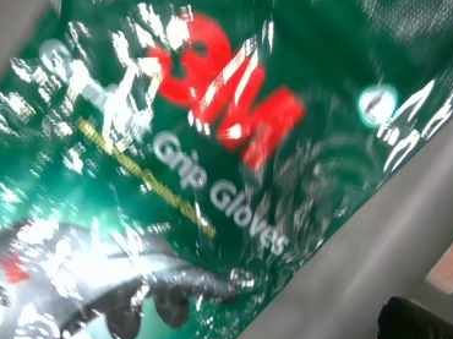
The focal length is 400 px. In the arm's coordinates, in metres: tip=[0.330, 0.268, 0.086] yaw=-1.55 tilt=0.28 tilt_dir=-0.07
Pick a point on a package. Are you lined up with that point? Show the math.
Package: pixel (223, 92)
Where the gripper would land: (171, 244)
Error right in the image ≈ 0.018 m
Error up in the image ≈ 0.057 m
Image right, in the arm's axes = (cos(yaw), sin(yaw)) = (cos(-1.55), sin(-1.55)) = (0.021, -1.000)
Image up, in the arm's axes = (-sin(yaw), cos(yaw)) = (1.000, 0.021)
Move = error right · image right + error up · image up = 0.018 · (0.021, -1.000) + 0.057 · (1.000, 0.021) = (0.057, -0.017) m
Target = tip + move = (0.330, 0.268) + (0.057, -0.017) = (0.387, 0.251) m
Length of the move = √(0.057² + (-0.017)²) = 0.059 m
Lined up (within 0.02 m)? 0.059 ≥ 0.02, so no
